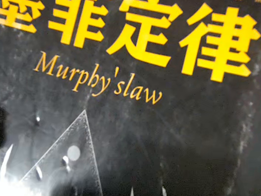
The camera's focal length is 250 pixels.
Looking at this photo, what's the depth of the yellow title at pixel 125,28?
I'd say 10.7 cm.
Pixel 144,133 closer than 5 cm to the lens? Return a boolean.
false
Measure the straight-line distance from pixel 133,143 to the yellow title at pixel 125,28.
Around 4.6 cm.
